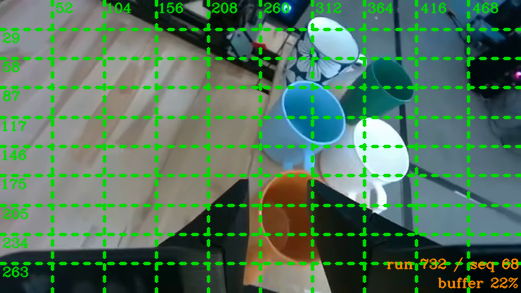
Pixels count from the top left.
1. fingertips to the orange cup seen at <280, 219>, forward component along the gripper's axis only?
0.162 metres along the approach axis.
